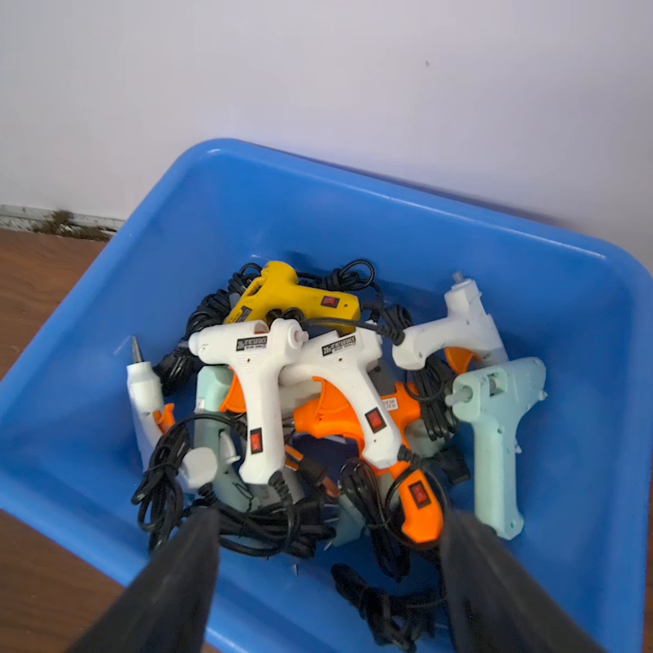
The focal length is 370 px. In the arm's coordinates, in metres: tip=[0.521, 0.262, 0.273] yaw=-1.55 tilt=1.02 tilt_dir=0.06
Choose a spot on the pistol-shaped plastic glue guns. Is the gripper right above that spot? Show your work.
Pistol-shaped plastic glue guns: pixel (262, 383)
Where the gripper would land: (343, 560)
Offset right in the image ≈ -0.051 m
Offset up in the image ≈ 0.096 m
Image right, in the arm's axes = (cos(yaw), sin(yaw)) = (cos(-1.55), sin(-1.55)) = (0.021, -1.000)
Image up, in the arm's axes = (-sin(yaw), cos(yaw)) = (1.000, 0.021)
Move = offset right × image right + offset up × image up = -0.051 × (0.021, -1.000) + 0.096 × (1.000, 0.021) = (0.095, 0.053) m
Goal = tip + move = (0.521, 0.262) + (0.095, 0.053) = (0.616, 0.315) m
Distance to move = √(0.095² + 0.053²) = 0.109 m
Lined up (within 0.02 m)? 0.109 ≥ 0.02, so no
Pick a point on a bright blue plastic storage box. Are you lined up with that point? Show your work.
Bright blue plastic storage box: pixel (48, 407)
Where the gripper would land: (343, 560)
Offset right in the image ≈ -0.216 m
Offset up in the image ≈ 0.089 m
Image right, in the arm's axes = (cos(yaw), sin(yaw)) = (cos(-1.55), sin(-1.55)) = (0.021, -1.000)
Image up, in the arm's axes = (-sin(yaw), cos(yaw)) = (1.000, 0.021)
Move = offset right × image right + offset up × image up = -0.216 × (0.021, -1.000) + 0.089 × (1.000, 0.021) = (0.084, 0.218) m
Goal = tip + move = (0.521, 0.262) + (0.084, 0.218) = (0.605, 0.480) m
Distance to move = √(0.084² + 0.218²) = 0.234 m
Lined up (within 0.02 m)? 0.234 ≥ 0.02, so no
